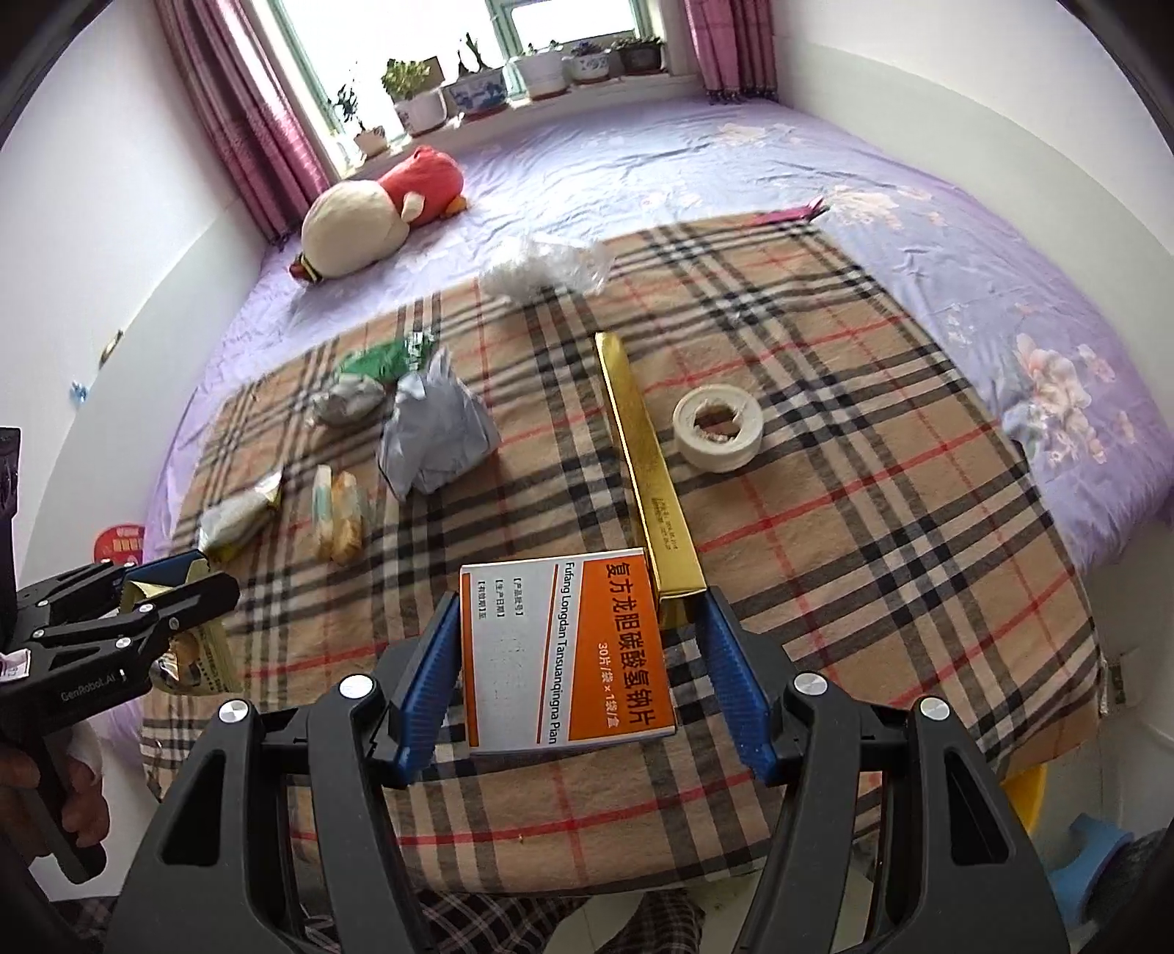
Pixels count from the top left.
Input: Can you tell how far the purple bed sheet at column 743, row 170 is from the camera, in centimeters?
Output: The scene depth at the purple bed sheet is 91 cm.
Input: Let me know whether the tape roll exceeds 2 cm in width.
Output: Yes.
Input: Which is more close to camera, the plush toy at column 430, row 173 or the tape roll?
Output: Of the plush toy at column 430, row 173 and the tape roll, the one in front from the camera's view is the tape roll.
